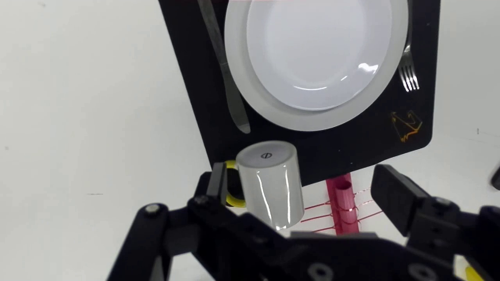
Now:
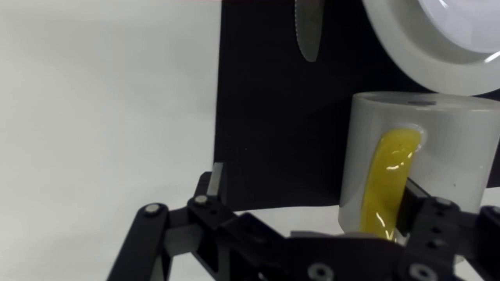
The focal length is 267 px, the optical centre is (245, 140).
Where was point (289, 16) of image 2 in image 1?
[230, 119]
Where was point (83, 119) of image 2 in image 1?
[158, 187]
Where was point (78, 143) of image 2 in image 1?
[159, 196]
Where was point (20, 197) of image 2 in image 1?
hidden
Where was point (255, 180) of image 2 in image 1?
[240, 190]
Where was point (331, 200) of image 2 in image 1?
hidden
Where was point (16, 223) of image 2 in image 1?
hidden
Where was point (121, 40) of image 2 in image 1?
[163, 154]
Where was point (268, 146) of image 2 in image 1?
hidden
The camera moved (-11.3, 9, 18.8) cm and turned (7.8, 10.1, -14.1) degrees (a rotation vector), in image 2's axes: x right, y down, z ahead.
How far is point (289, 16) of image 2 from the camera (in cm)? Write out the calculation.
In image 1: (230, 119)
Lens distortion: small
Corrected for the turn = (230, 119) rotated by (-7.8, -10.1, 14.1) degrees = (184, 146)
Parallax in y = 146 − 16 = 130 px
Pixels from centre = 146 − 140 = 6 px
Depth = (focal length × move down − pixels from centre × move ahead) / parallax = (267 × 9 − 6 × 18.8) / 130 = (2403 − 112.8) / 130 = 2290.2 / 130 = 17.6 cm
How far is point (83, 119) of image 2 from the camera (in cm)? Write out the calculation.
In image 1: (158, 187)
Lens distortion: small
Corrected for the turn = (158, 187) rotated by (-7.8, -10.1, 14.1) degrees = (84, 199)
Parallax in y = 199 − 119 = 80 px
Pixels from centre = 199 − 140 = 59 px
Depth = (focal length × move down − pixels from centre × move ahead) / parallax = (267 × 9 − 59 × 18.8) / 80 = (2403 − 1109.2) / 80 = 1293.8 / 80 = 16.2 cm
